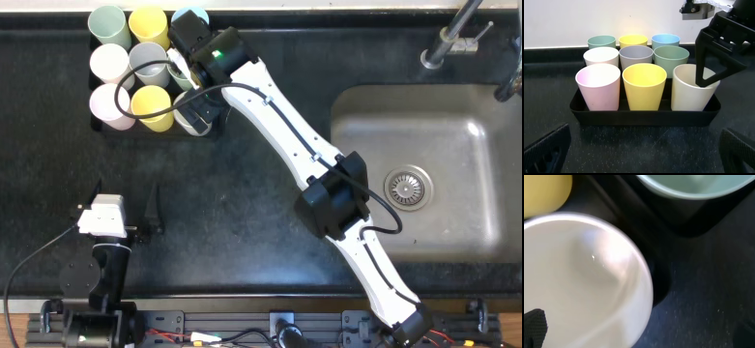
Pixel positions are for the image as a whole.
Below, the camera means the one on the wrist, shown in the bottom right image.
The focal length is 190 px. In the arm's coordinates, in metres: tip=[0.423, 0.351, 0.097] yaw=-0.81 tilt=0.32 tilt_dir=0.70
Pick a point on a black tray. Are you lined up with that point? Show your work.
Black tray: at (687, 223)
Spot straight below the gripper: (638, 276)
Gap right in the picture ≈ 0.041 m
Gap up in the picture ≈ 0.048 m
Picture right, in the arm's axes = (cos(yaw), sin(yaw)) = (cos(-0.81), sin(-0.81)) = (0.689, -0.724)
Picture up, in the arm's axes = (-sin(yaw), cos(yaw)) = (0.724, 0.689)
Move = gap right × picture right + gap up × picture up = 0.041 × (0.689, -0.724) + 0.048 × (0.724, 0.689) = (0.063, 0.003) m
Goal = tip + move = (0.423, 0.351) + (0.063, 0.003) = (0.486, 0.354) m
Distance to move = √(0.063² + 0.003²) = 0.063 m
Lined up (within 0.02 m)? 0.063 ≥ 0.02, so no
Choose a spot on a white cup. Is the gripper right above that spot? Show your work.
White cup: at (569, 284)
Spot straight below the gripper: (638, 276)
Gap right in the picture ≈ -0.057 m
Gap up in the picture ≈ -0.003 m
Picture right, in the arm's axes = (cos(yaw), sin(yaw)) = (cos(-0.81), sin(-0.81)) = (0.689, -0.724)
Picture up, in the arm's axes = (-sin(yaw), cos(yaw)) = (0.724, 0.689)
Move = gap right × picture right + gap up × picture up = -0.057 × (0.689, -0.724) + (-0.003) × (0.724, 0.689) = (-0.041, 0.039) m
Goal = tip + move = (0.423, 0.351) + (-0.041, 0.039) = (0.382, 0.390) m
Distance to move = √((-0.041)² + 0.039²) = 0.057 m
Lined up (within 0.02 m)? 0.057 ≥ 0.02, so no
